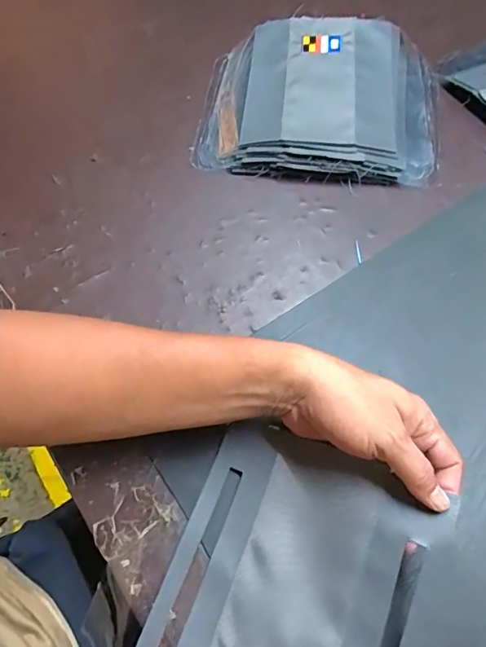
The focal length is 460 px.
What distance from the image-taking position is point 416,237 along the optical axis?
1.566ft

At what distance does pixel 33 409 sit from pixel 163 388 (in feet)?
0.28

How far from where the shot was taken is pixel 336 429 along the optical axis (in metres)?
0.30

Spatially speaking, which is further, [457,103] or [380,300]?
[457,103]

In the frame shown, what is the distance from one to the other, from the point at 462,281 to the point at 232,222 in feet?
0.78

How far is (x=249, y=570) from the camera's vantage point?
1.088 feet

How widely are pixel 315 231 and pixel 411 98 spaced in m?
0.23

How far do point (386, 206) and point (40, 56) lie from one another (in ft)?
2.70

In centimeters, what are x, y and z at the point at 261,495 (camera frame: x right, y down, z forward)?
(1.4, 13.0, 35.3)

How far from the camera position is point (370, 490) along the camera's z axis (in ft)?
1.06

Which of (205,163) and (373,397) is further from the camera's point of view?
(205,163)

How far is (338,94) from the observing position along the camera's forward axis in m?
0.55

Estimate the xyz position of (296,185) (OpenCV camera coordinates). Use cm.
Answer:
(6.0, -15.4, 51.9)

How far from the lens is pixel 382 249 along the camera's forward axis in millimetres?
473

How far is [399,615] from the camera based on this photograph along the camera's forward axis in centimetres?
29.9

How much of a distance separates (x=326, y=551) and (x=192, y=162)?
0.43m

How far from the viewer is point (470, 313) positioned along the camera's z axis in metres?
0.43

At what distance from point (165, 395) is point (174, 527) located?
0.11 metres

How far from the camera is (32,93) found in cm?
98.2

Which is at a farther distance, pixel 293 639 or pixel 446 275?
pixel 446 275

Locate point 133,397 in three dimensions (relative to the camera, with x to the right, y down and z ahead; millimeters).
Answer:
(-74, 50, 314)

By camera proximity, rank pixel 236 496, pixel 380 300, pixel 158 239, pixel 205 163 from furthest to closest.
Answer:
pixel 205 163
pixel 158 239
pixel 380 300
pixel 236 496

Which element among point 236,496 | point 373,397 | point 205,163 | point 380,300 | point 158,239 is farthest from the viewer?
point 205,163
